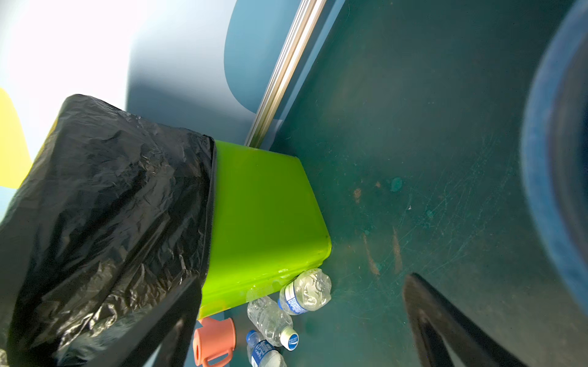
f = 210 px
Which is the closer of the two, pixel (233,318) or pixel (358,327)? Tell me briefly.
=> Pixel (358,327) is closer to the camera.
Pixel (80,208) closer than pixel (92,68)?
=> yes
Where along the depth axis is pixel (148,129), counting from the camera? Tell me briefly.
=> Close to 12.0 in.
Depth to pixel (122,305), please. Tell me briefly.
=> I'd say 7.8 in.
How much is the distance from the lime-green bin at (264,216) to pixel (92,68)? Tell me briefly.
=> It's about 14.8 in.
